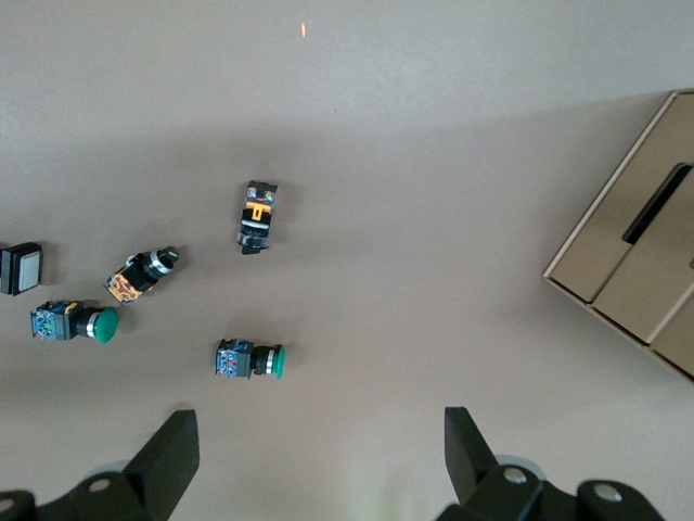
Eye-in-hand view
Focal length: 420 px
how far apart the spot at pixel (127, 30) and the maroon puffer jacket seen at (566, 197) I can't answer that: there isn't a maroon puffer jacket in the photo.
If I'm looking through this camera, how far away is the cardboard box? 39 cm
